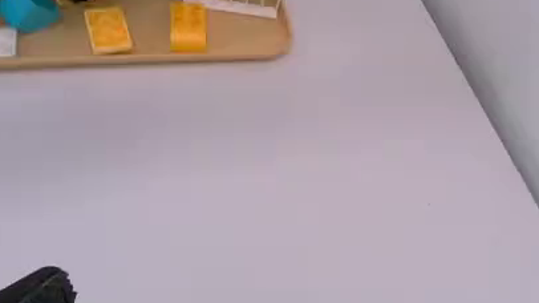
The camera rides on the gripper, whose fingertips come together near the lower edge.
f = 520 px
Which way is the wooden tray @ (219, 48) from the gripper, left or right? left
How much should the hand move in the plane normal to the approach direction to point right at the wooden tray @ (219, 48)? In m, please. left: 0.099 meters / down: 0.098 meters
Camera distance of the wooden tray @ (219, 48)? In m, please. 0.499 meters
